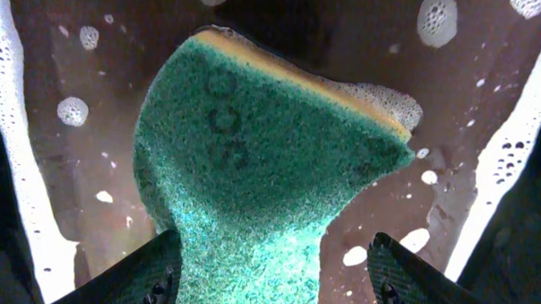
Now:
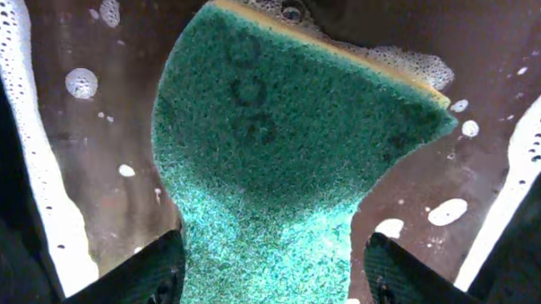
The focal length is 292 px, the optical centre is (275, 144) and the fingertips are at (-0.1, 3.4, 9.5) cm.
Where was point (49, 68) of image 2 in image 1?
[40, 99]
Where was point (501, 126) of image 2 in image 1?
[466, 154]
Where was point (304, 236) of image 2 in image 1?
[275, 256]
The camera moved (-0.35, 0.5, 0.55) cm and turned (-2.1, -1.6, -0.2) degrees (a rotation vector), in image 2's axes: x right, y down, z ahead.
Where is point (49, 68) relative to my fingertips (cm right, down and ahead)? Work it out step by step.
Match in image 1: (40, 99)
Lens distortion: small
With the camera's turn undone = (40, 99) rotated by (2.1, 1.6, 0.2) degrees = (52, 88)
Parallax in y = 88 - 68 = 20 px
Pixels from centre = 88 - 144 = -56 px
Depth = (focal length * move down - pixels from centre * move ahead) / parallax = (292 * 0.5 - (-56) * 0.55) / 20 = (146 - (-30.8)) / 20 = 176.8 / 20 = 8.8 cm
Right of the camera = (x - centre x) * depth / focal length = (49 - 275) * 8.8 / 292 = -6.8 cm
Down from the camera = (y - centre y) * depth / focal length = (68 - 144) * 8.8 / 292 = -2.3 cm
Offset = (right, down, depth) - fingertips = (-6.8, -2.3, 8.8) - (-0.1, 3.4, 9.5) = (-6.7, -5.7, -0.7) cm
If I closed now, would that point be between the fingertips? no
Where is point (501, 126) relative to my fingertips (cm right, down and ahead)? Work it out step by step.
Match in image 1: (466, 154)
Lens distortion: small
With the camera's turn undone = (466, 154) rotated by (2.1, 1.6, 0.2) degrees = (478, 144)
Parallax in x = 478 - 501 = -23 px
Pixels from centre = 478 - 275 = 203 px
Depth = (focal length * move right - pixels from centre * move ahead) / parallax = (292 * (-0.35) - 203 * 0.55) / (-23) = (-102.2 - 111.65) / (-23) = -213.85 / (-23) = 9.3 cm
Right of the camera = (x - centre x) * depth / focal length = (501 - 275) * 9.3 / 292 = 7.2 cm
Down from the camera = (y - centre y) * depth / focal length = (126 - 144) * 9.3 / 292 = -0.6 cm
Offset = (right, down, depth) - fingertips = (7.2, -0.6, 9.3) - (-0.1, 3.4, 9.5) = (7.3, -4.0, -0.2) cm
If I closed now, would that point be between the fingertips? no
